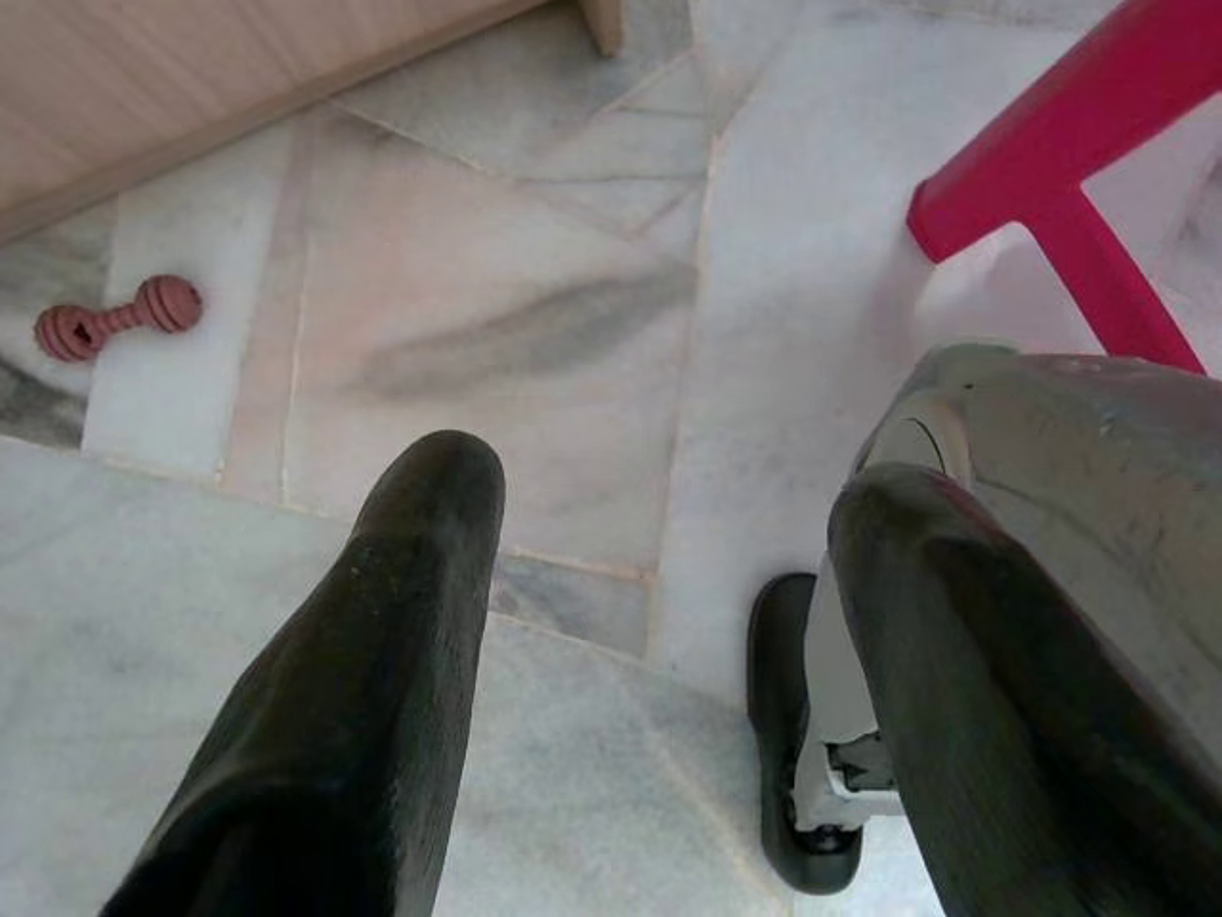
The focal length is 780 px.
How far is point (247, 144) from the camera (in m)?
0.586
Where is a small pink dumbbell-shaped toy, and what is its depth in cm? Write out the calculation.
Pixel: (117, 318)
Edges: (38, 344), (199, 295)
Size in the image = √((199 − 38)² + (344 − 295)²) = 168 px
Real size ≈ 11.8 cm
Distance = focal length × real size ÷ size in the image = 780 × 11.8 ÷ 168 = 54.8 cm
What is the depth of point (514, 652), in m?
0.538
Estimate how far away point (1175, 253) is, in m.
0.545
